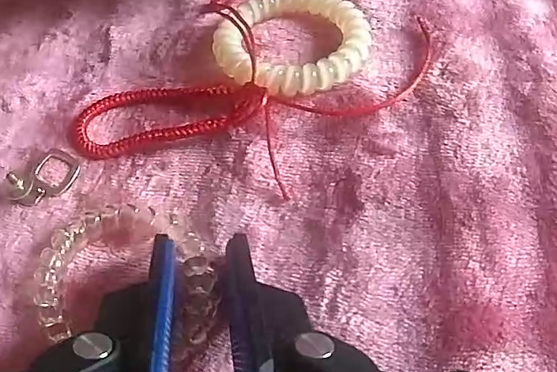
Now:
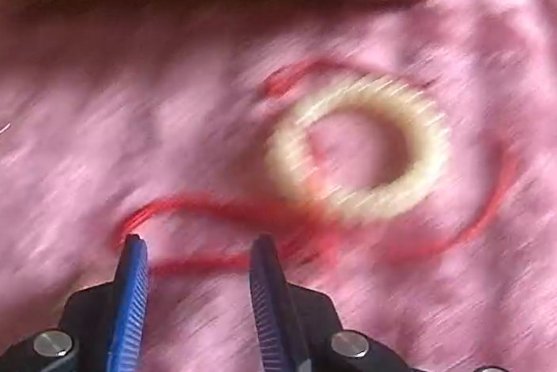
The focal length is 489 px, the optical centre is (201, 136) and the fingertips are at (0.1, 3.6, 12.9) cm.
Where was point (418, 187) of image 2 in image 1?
[348, 66]
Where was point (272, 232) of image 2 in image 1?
[217, 109]
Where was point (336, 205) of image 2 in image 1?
[273, 77]
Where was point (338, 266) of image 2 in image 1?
[279, 129]
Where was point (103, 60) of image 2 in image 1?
[61, 2]
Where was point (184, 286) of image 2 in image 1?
[135, 160]
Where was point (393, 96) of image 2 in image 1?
[322, 2]
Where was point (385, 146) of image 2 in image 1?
[317, 39]
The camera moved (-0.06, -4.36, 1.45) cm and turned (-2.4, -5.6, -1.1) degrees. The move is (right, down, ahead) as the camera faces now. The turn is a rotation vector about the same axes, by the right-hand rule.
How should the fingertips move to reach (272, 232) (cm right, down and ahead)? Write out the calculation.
Match in image 1: (217, 109)
Lens distortion: small
Without the rotation = (217, 109) rotated by (2.4, 5.6, 1.1) degrees = (266, 89)
Disparity in y = 89 - 232 = -143 px
Pixels from centre = 89 - 136 = -47 px
Depth = (focal length * move down - pixels from centre * move ahead) / disparity = (489 * (-4.36) - (-47) * 1.45) / (-143) = (-2132.04 - (-68.15)) / (-143) = -2063.89 / (-143) = 14.4 cm
Right of the camera = (x - centre x) * depth / focal length = (272 - 201) * 14.4 / 489 = 2.1 cm
Down from the camera = (y - centre y) * depth / focal length = (232 - 136) * 14.4 / 489 = 2.8 cm
Offset = (right, down, depth) - fingertips = (2.1, 2.8, 14.4) - (0.1, 3.6, 12.9) = (2.0, -0.8, 1.5) cm
Between the fingers? no
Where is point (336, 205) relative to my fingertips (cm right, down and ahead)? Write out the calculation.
Match in image 1: (273, 77)
Lens distortion: small
Without the rotation = (273, 77) rotated by (2.4, 5.6, 1.1) degrees = (325, 57)
Disparity in y = 57 - 205 = -148 px
Pixels from centre = 57 - 136 = -79 px
Depth = (focal length * move down - pixels from centre * move ahead) / disparity = (489 * (-4.36) - (-79) * 1.45) / (-148) = (-2132.04 - (-114.55)) / (-148) = -2017.49 / (-148) = 13.6 cm
Right of the camera ~ 3.9 cm
Down from the camera ~ 2.0 cm
Offset = (right, down, depth) - fingertips = (3.9, 2.0, 13.6) - (0.1, 3.6, 12.9) = (3.8, -1.6, 0.7) cm
Between the fingers? maybe
